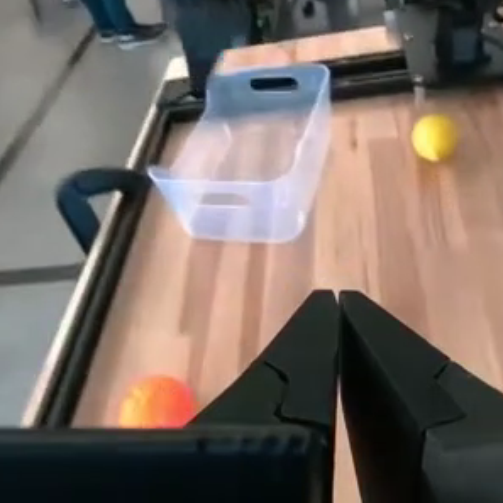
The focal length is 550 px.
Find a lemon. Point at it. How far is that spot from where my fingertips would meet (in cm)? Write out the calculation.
Where the fingertips would meet: at (346, 320), depth: about 11.0 cm
Lemon: at (436, 127), depth: about 54.3 cm
Forward = object depth - fingertip depth = 54.3 - 11.0 = 43.3 cm
Right of the fingertips: about 12.9 cm
Down from the fingertips: about -11.5 cm
Distance = sqrt(forward^2 + right^2 + down^2) = sqrt(43.3^2 + 12.9^2 + (-11.5)^2) = 46.6 cm
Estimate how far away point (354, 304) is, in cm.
10.0
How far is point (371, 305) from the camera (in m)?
0.10
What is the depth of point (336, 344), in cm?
8.2
